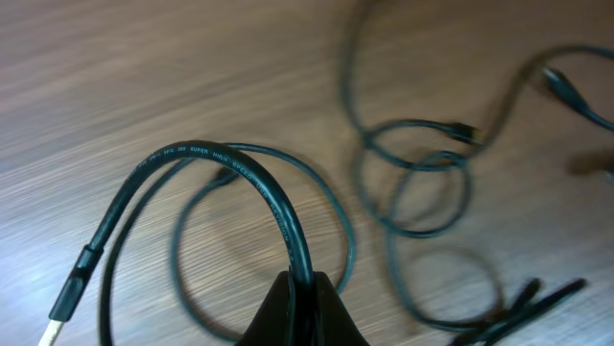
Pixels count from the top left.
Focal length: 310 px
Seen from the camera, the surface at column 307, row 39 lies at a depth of 0.28 meters.
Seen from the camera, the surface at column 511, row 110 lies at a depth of 0.28 meters.
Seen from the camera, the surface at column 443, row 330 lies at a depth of 0.24 meters.
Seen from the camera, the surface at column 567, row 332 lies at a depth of 0.24 meters.
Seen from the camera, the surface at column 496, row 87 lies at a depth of 0.28 meters.
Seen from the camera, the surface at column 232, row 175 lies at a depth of 0.26 meters.
